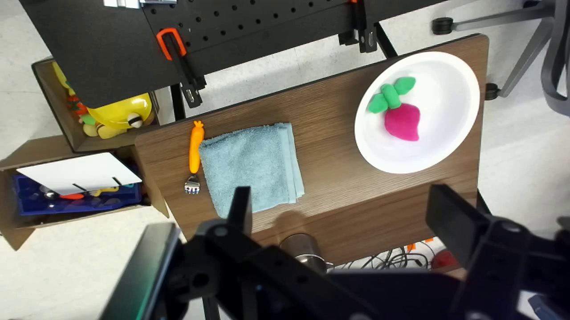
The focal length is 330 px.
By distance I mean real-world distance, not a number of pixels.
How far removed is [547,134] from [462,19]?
2.600ft

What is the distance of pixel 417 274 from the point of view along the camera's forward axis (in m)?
0.097

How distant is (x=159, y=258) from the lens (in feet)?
0.322

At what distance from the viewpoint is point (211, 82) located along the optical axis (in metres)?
1.204

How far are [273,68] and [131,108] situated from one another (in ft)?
1.677

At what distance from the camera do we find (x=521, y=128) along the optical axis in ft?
5.000

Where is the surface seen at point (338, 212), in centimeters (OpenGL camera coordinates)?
(11.6, -11.3, -70.6)

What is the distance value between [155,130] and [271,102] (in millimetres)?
198

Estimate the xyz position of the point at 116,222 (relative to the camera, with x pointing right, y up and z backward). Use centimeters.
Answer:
(-75.2, -27.8, -146.7)

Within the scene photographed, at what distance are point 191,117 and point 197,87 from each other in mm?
71

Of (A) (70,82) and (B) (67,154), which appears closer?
(A) (70,82)

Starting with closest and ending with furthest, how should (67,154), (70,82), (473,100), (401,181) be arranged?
1. (70,82)
2. (473,100)
3. (401,181)
4. (67,154)

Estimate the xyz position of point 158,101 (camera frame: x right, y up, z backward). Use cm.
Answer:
(-43.8, 20.5, -113.9)

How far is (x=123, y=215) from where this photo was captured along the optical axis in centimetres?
145.4

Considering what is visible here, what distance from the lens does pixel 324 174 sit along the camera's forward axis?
647mm

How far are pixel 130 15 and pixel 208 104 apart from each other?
82.4 cm

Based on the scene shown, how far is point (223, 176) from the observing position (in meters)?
0.560

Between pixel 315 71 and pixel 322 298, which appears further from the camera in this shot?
pixel 315 71

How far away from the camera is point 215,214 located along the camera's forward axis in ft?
2.131

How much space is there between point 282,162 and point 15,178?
946 mm

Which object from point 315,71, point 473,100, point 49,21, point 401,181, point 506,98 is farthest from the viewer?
point 506,98

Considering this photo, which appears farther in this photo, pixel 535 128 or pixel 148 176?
pixel 535 128

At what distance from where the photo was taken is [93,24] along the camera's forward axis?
1.401 feet
